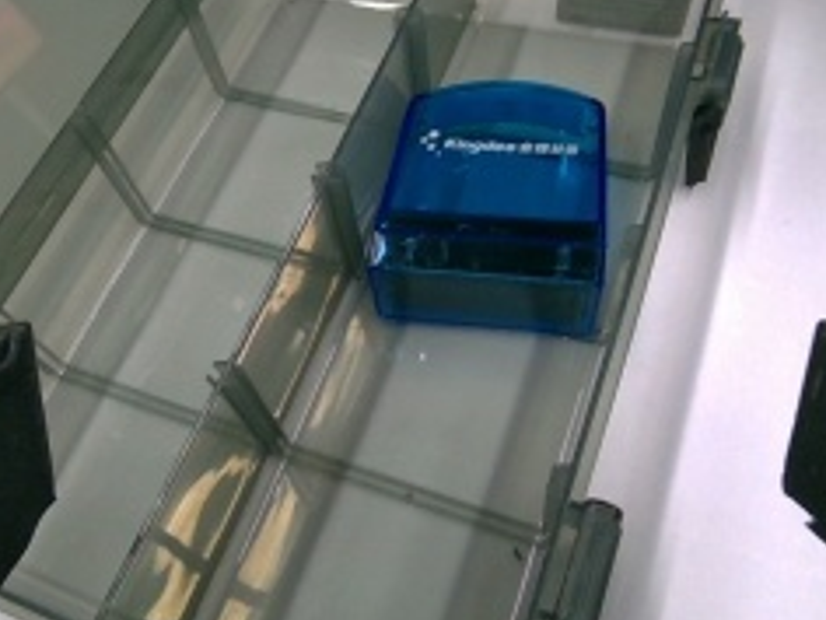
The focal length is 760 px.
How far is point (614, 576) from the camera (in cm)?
15.1
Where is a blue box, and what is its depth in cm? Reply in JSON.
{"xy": [491, 218], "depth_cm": 16.6}
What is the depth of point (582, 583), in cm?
12.1
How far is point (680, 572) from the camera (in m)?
0.15
